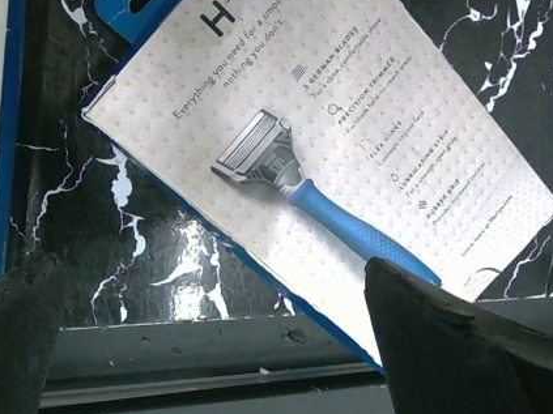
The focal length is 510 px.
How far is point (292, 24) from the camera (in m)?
0.182
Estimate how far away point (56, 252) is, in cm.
21.5
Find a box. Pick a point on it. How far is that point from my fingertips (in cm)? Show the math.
Where the fingertips would meet: at (218, 270), depth ≈ 14.9 cm
Box: at (292, 29), depth ≈ 18.3 cm
Ahead = object depth - fingertip depth = 18.3 - 14.9 = 3.4 cm
Right of the fingertips ≈ 2.6 cm
Down from the fingertips ≈ -8.2 cm
Total distance = sqrt(ahead^2 + right^2 + down^2) = sqrt(3.4^2 + 2.6^2 + (-8.2)^2) = 9.2 cm
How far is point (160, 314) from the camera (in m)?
0.233
